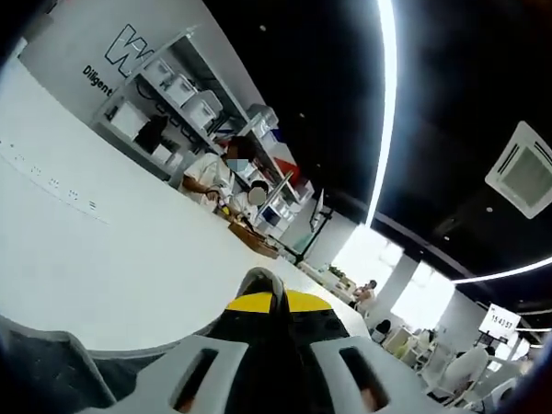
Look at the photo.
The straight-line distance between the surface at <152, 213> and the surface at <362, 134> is 294cm.
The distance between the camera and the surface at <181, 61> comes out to 162cm.
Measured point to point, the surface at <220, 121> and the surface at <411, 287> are 624cm apart.
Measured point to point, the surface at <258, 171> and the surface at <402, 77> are 250cm apart.
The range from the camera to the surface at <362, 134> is 260cm.
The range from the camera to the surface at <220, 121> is 265cm.
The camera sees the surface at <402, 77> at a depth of 140cm.
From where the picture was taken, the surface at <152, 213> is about 42cm away.
